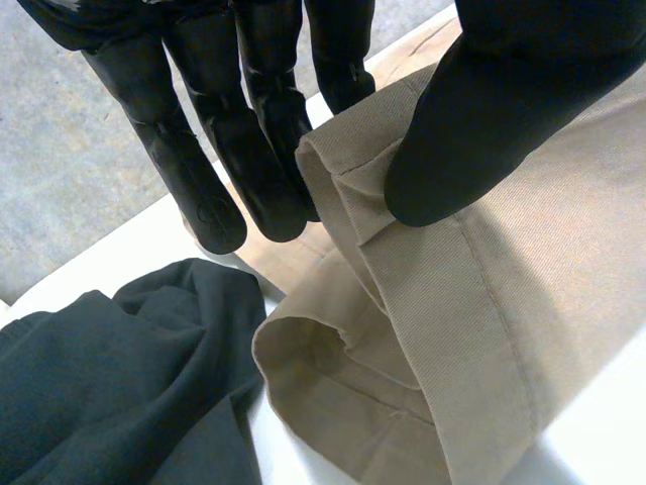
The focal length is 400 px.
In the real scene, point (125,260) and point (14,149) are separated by 27.0 cm, point to point.
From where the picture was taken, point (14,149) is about 58.9 cm away.
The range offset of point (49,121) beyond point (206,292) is 35.3 cm.
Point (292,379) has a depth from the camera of 19.0 cm.
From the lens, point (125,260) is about 51.9 cm away.
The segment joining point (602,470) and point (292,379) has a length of 12.4 cm.
